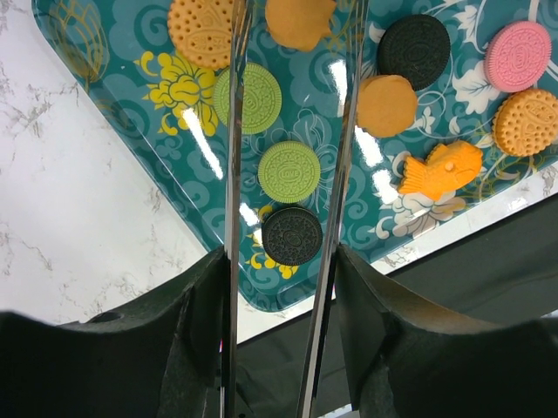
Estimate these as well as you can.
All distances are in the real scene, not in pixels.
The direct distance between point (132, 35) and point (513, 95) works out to 10 inches.
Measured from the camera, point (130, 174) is 10 inches away.
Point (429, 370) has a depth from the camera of 2 inches.
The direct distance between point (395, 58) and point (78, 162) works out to 9 inches.
